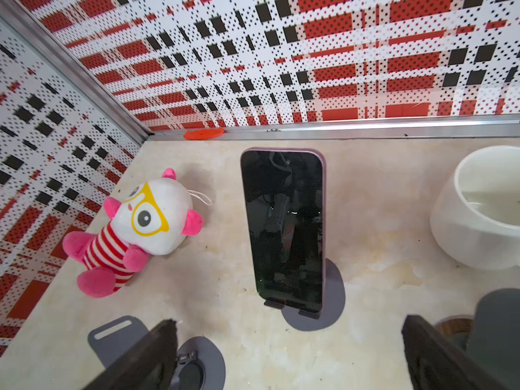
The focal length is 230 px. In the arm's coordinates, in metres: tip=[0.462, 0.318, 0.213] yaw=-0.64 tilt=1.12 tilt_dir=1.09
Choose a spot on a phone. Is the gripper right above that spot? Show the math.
Phone: pixel (282, 174)
Going straight down, the gripper lands at: (345, 367)
Gap right in the picture ≈ -0.012 m
Gap up in the picture ≈ 0.110 m
Picture right, in the arm's axes = (cos(yaw), sin(yaw)) = (cos(-0.64), sin(-0.64)) = (0.802, -0.597)
Picture up, in the arm's axes = (-sin(yaw), cos(yaw)) = (0.597, 0.802)
Move = gap right × picture right + gap up × picture up = -0.012 × (0.802, -0.597) + 0.110 × (0.597, 0.802) = (0.056, 0.095) m
Target = tip + move = (0.462, 0.318) + (0.056, 0.095) = (0.518, 0.413) m
Distance to move = √(0.056² + 0.095²) = 0.110 m
Lined up (within 0.02 m)? 0.110 ≥ 0.02, so no
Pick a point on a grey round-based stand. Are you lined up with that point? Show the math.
Grey round-based stand: pixel (331, 301)
Going straight down, the gripper lands at: (345, 367)
Gap right in the picture ≈ -0.007 m
Gap up in the picture ≈ 0.062 m
Picture right, in the arm's axes = (cos(yaw), sin(yaw)) = (cos(-0.64), sin(-0.64)) = (0.802, -0.597)
Picture up, in the arm's axes = (-sin(yaw), cos(yaw)) = (0.597, 0.802)
Move = gap right × picture right + gap up × picture up = -0.007 × (0.802, -0.597) + 0.062 × (0.597, 0.802) = (0.031, 0.054) m
Target = tip + move = (0.462, 0.318) + (0.031, 0.054) = (0.493, 0.372) m
Distance to move = √(0.031² + 0.054²) = 0.062 m
Lined up (within 0.02 m)? 0.062 ≥ 0.02, so no
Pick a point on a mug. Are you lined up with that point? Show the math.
Mug: pixel (500, 187)
Going straight down, the gripper lands at: (345, 367)
Gap right in the picture ≈ 0.186 m
Gap up in the picture ≈ 0.140 m
Picture right, in the arm's axes = (cos(yaw), sin(yaw)) = (cos(-0.64), sin(-0.64)) = (0.802, -0.597)
Picture up, in the arm's axes = (-sin(yaw), cos(yaw)) = (0.597, 0.802)
Move = gap right × picture right + gap up × picture up = 0.186 × (0.802, -0.597) + 0.140 × (0.597, 0.802) = (0.233, 0.001) m
Target = tip + move = (0.462, 0.318) + (0.233, 0.001) = (0.695, 0.319) m
Distance to move = √(0.233² + 0.001²) = 0.233 m
Lined up (within 0.02 m)? 0.233 ≥ 0.02, so no
